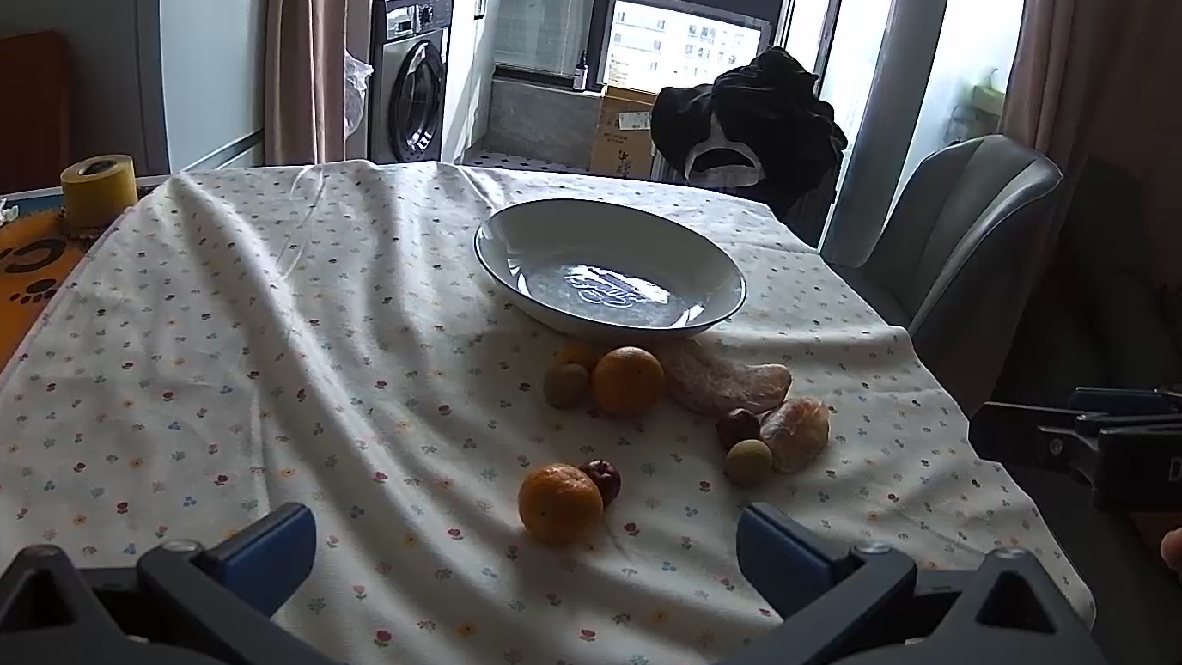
<question>Which way does the yellow tape roll slide in the picture if it's pulled away from the peeled orange mandarin at pixel [630, 377], left or right?</question>
<answer>left</answer>
<question>If a tool must reach the yellow tape roll from the side facing the peeled orange mandarin at pixel [630, 377], is that left or right, from the camera's view?</question>
<answer>right</answer>
